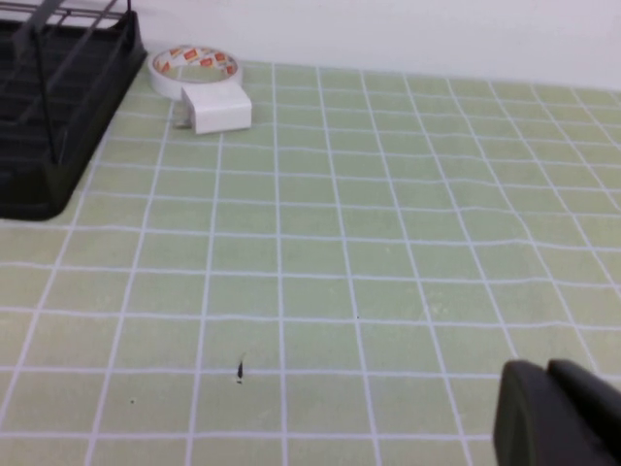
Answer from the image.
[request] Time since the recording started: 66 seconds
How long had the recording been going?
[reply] 66 seconds
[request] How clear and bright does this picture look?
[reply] It is evenly and brightly lit, though a little soft in detail.
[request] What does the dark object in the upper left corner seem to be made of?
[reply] It seems to be made of black plastic or painted metal.
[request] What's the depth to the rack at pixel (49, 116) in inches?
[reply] About 16 inches
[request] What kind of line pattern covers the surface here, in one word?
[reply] Grid
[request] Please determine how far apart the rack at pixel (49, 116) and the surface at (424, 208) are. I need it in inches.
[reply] About 11 inches
